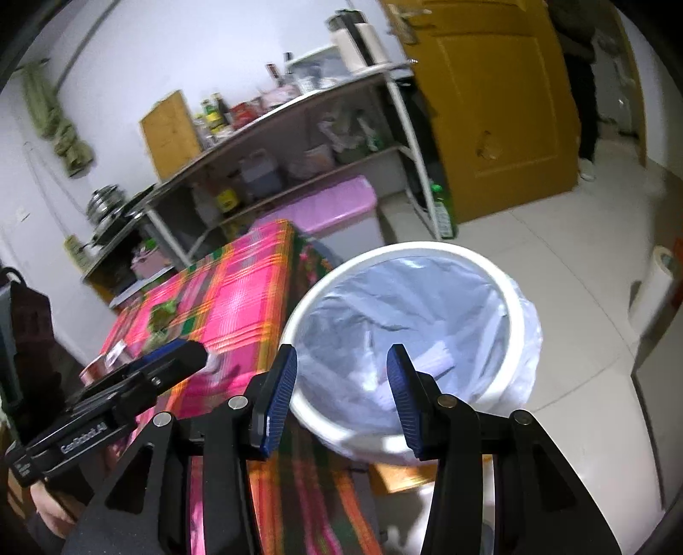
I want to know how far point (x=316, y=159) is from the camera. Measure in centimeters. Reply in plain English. The range from the camera to point (x=316, y=159) is 102.4 cm.
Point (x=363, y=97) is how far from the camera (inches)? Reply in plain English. Point (x=363, y=97) has a depth from the camera of 37.8 in.
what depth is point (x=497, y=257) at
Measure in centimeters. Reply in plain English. Relative to the camera, point (x=497, y=257) sits at a depth of 86.5 cm.
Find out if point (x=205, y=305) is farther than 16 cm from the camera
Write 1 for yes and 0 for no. 1
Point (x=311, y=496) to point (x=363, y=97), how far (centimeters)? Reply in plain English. Point (x=363, y=97) lies at a distance from point (x=311, y=496) of about 131.0 cm.
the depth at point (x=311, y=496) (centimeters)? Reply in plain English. In camera coordinates, point (x=311, y=496) has a depth of 18.7 cm.
